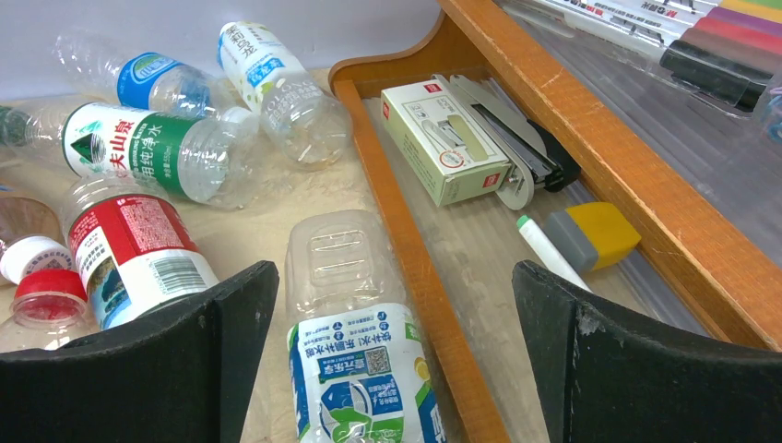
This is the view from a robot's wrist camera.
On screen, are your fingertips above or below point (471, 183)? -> Below.
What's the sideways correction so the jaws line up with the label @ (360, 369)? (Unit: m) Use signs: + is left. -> 0.015
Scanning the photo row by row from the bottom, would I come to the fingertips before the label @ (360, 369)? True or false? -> False.
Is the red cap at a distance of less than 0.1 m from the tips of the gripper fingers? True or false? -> False.
